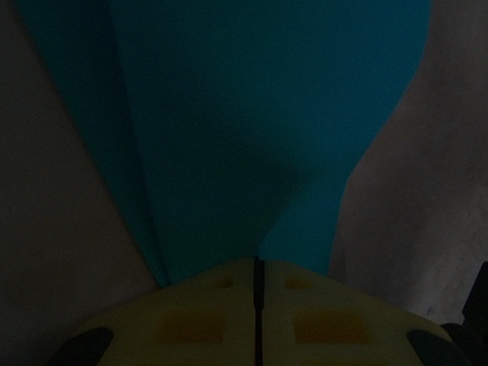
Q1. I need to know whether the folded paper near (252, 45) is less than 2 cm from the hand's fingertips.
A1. no

